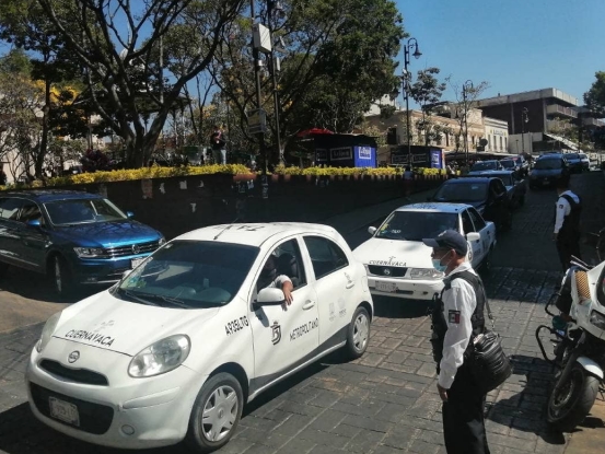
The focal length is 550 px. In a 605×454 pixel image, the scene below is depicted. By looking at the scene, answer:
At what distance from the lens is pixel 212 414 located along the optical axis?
396 cm

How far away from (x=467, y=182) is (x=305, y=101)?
21844 mm

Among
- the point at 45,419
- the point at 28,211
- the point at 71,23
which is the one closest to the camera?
the point at 45,419

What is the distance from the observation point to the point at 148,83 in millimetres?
24467

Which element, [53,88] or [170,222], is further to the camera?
[53,88]

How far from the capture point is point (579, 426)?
4.50 metres

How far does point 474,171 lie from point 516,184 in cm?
830

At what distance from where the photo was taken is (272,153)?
96.6 ft

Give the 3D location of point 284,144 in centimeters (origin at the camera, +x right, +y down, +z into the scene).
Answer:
(-101, -473, 3149)

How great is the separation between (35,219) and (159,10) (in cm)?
1097

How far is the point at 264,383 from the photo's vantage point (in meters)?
4.54

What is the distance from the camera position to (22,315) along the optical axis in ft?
25.6

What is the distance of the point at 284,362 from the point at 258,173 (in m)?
10.1

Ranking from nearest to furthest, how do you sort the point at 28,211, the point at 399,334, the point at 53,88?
the point at 399,334
the point at 28,211
the point at 53,88

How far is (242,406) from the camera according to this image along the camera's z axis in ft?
13.9

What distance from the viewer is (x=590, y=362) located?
415cm

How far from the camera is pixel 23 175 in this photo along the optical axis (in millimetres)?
39752

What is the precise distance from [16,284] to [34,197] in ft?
5.28

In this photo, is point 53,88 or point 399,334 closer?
point 399,334

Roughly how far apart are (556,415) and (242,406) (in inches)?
95.5

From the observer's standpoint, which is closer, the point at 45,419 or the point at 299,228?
the point at 45,419

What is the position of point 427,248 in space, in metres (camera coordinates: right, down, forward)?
(1.85, 0.32, 8.21)

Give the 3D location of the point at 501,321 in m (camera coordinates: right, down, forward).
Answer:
(2.64, 1.25, 7.38)
